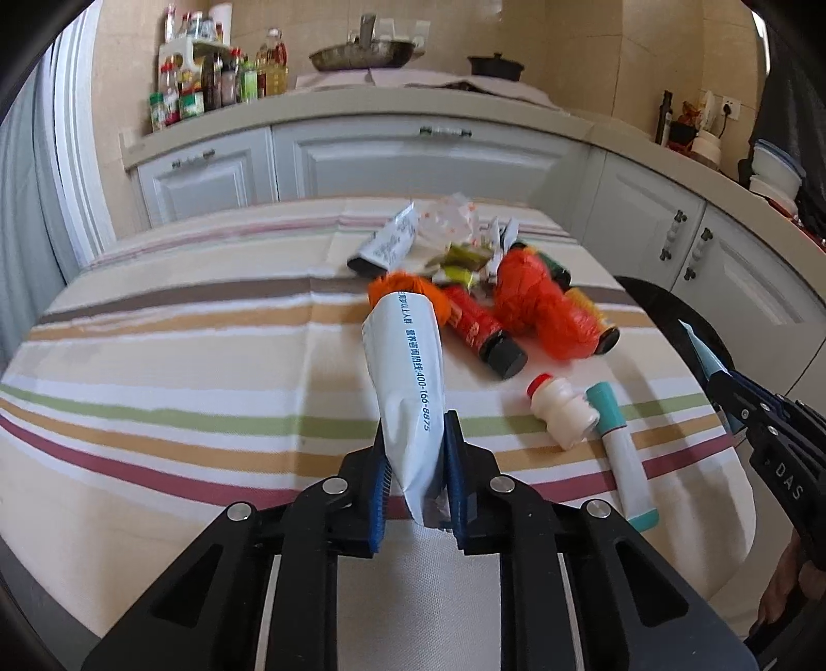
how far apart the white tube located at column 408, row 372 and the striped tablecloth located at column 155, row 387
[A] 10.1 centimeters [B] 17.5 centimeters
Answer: [B] 17.5 centimeters
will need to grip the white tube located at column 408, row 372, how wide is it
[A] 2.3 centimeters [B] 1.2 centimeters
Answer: [A] 2.3 centimeters
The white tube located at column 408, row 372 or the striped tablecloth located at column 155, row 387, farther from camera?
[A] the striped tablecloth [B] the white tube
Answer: [A] the striped tablecloth
